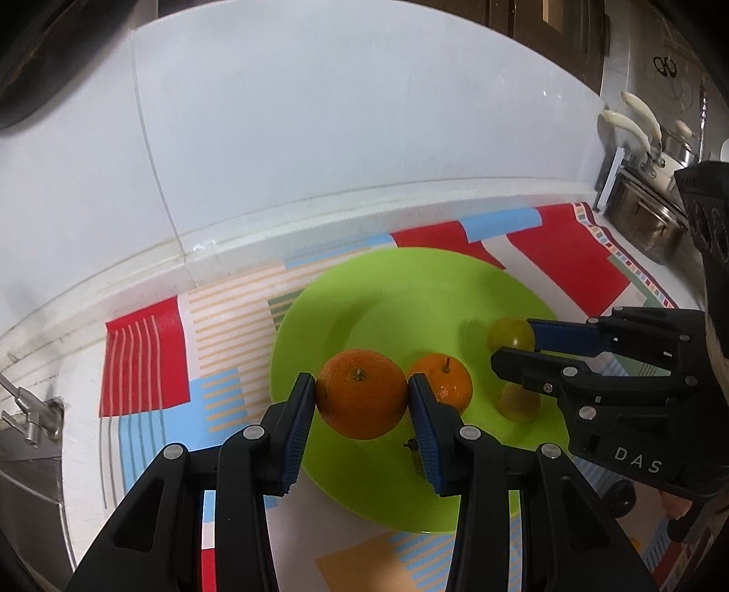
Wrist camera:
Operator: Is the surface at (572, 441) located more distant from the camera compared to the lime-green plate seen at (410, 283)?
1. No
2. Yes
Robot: 1.
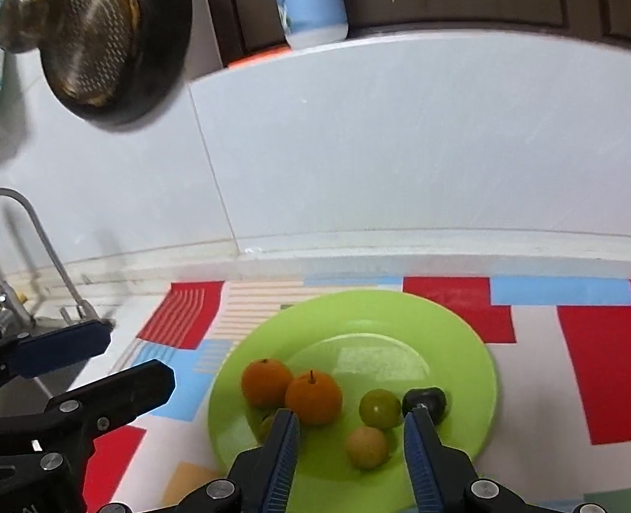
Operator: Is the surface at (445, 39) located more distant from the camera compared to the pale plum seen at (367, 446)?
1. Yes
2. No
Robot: 1.
